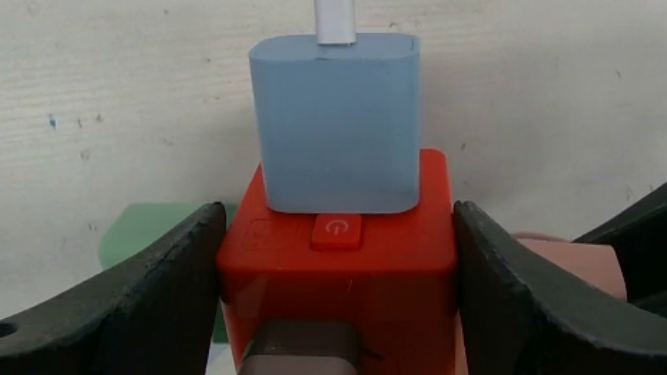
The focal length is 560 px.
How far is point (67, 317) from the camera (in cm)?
7.8
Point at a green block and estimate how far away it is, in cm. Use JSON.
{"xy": [149, 221], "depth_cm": 21.5}
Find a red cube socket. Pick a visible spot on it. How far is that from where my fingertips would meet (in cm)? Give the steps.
Where the fingertips would meet: pixel (341, 211), depth ≈ 14.8 cm
Red cube socket: pixel (378, 272), depth ≈ 12.6 cm
Forward = object depth - fingertip depth = 12.6 - 14.8 = -2.2 cm
Right of the fingertips ≈ 0.9 cm
Down from the fingertips ≈ 1.0 cm
Straight-line distance = √(forward² + right² + down²) = √((-2.2)² + 0.9² + 1.0²) = 2.6 cm
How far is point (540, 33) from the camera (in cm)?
29.6
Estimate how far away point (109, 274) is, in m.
0.097
